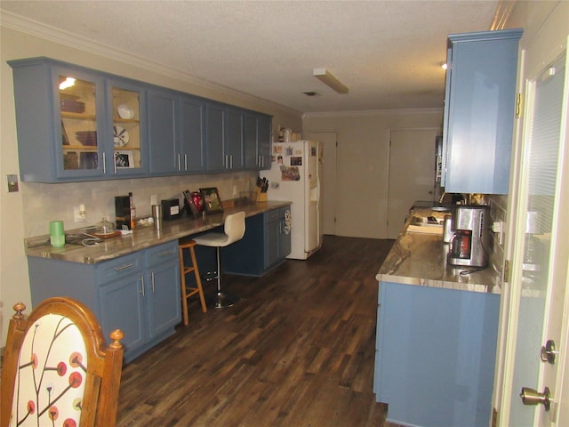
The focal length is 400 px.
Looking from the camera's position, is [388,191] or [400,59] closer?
[400,59]

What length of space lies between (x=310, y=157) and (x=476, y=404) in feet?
13.7

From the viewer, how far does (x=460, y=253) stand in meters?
2.40

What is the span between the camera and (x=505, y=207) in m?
2.07

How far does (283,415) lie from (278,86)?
376 centimetres

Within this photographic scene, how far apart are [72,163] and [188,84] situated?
191 centimetres

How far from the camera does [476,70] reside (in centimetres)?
198

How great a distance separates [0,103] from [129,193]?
1.23m

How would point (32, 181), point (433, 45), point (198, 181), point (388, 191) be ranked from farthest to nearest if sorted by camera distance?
point (388, 191) > point (198, 181) > point (433, 45) > point (32, 181)

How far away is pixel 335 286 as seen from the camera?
4.71 m

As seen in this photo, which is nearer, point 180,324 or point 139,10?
point 139,10

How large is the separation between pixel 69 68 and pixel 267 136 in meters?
3.24

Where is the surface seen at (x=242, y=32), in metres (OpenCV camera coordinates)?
(-0.30, -1.28, 2.82)

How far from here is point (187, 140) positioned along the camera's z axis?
396 cm

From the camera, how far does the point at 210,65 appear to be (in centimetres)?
381

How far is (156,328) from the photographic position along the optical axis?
10.3 feet

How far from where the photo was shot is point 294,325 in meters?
3.65

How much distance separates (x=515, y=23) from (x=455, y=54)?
0.39 metres

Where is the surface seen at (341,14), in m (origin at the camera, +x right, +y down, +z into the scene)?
(0.36, -1.25, 2.50)

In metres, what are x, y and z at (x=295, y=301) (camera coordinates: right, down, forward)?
(0.12, 0.93, 4.25)

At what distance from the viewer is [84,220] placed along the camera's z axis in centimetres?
322

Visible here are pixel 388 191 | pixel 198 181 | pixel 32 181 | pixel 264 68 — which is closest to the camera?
pixel 32 181

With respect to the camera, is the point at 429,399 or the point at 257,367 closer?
the point at 429,399
